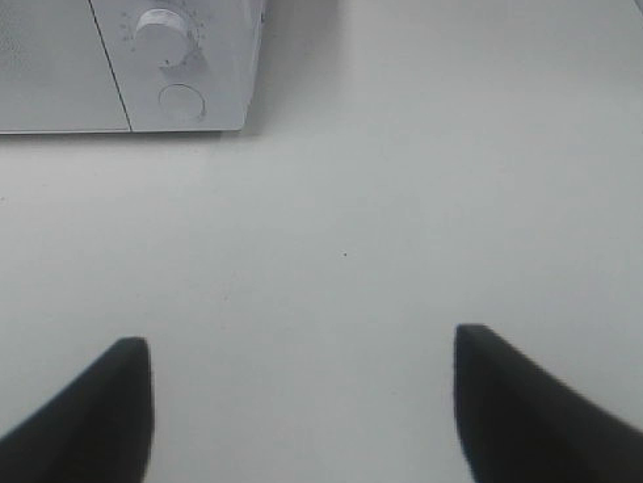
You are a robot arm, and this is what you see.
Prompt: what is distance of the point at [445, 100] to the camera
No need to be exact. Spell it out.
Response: fifty-seven centimetres

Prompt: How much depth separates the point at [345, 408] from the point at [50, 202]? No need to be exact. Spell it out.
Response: eleven centimetres

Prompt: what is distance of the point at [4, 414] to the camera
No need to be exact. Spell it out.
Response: thirty-nine centimetres

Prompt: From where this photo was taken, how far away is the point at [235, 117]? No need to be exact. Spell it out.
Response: fifty-one centimetres

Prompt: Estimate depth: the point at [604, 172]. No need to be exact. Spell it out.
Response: fifty-one centimetres

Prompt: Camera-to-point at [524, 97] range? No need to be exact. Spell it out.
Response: fifty-seven centimetres

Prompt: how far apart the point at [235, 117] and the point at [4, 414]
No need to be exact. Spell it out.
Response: twenty-six centimetres

